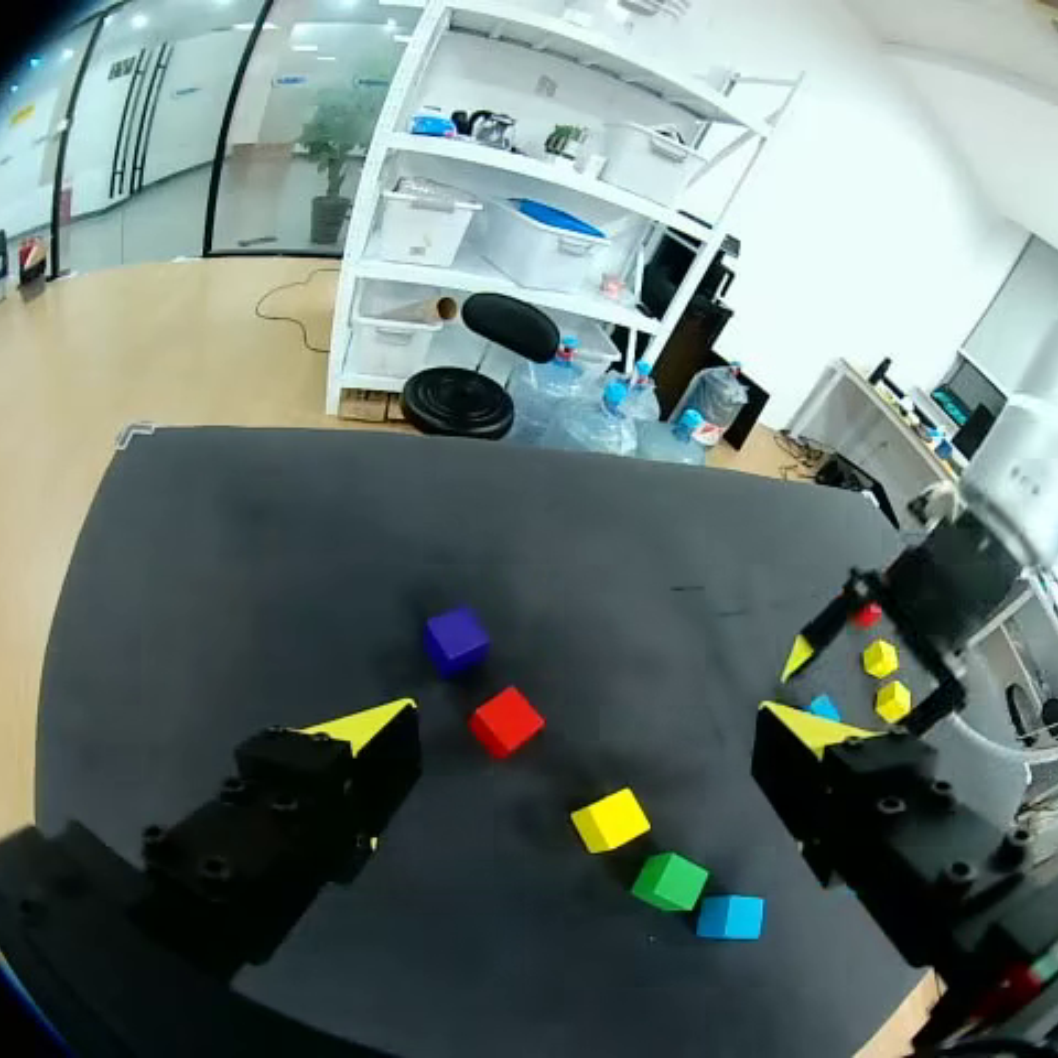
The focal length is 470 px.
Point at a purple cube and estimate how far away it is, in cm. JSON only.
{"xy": [459, 644], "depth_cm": 26.8}
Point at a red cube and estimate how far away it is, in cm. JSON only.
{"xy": [508, 721], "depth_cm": 24.8}
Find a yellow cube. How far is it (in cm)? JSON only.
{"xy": [611, 821], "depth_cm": 22.8}
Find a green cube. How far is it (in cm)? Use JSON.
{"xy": [668, 882], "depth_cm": 21.1}
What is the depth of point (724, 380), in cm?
198.8
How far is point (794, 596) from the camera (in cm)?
49.0
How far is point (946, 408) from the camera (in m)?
2.37
